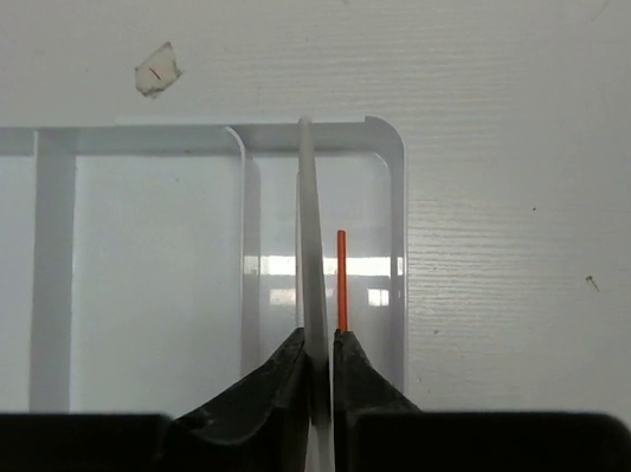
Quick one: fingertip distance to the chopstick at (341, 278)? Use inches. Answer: 4 in
